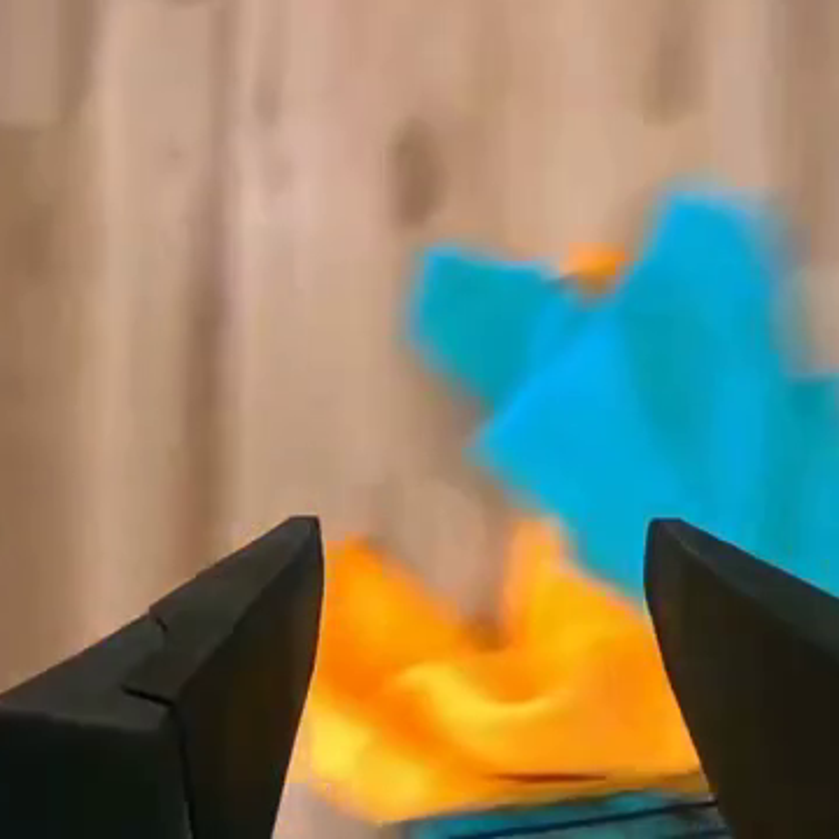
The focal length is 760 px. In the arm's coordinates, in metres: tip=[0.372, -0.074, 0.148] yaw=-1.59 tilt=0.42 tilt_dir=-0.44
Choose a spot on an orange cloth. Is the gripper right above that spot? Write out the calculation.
Orange cloth: pixel (457, 723)
Where the gripper would land: (375, 494)
Gap right in the image ≈ 0.022 m
Gap up in the image ≈ -0.070 m
Image right, in the arm's axes = (cos(yaw), sin(yaw)) = (cos(-1.59), sin(-1.59)) = (-0.019, -1.000)
Image up, in the arm's axes = (-sin(yaw), cos(yaw)) = (1.000, -0.019)
Move = gap right × image right + gap up × image up = 0.022 × (-0.019, -1.000) + (-0.070) × (1.000, -0.019) = (-0.070, -0.021) m
Target = tip + move = (0.372, -0.074) + (-0.070, -0.021) = (0.302, -0.095) m
Length of the move = √((-0.070)² + (-0.021)²) = 0.073 m
Lined up (within 0.02 m)? 0.073 ≥ 0.02, so no
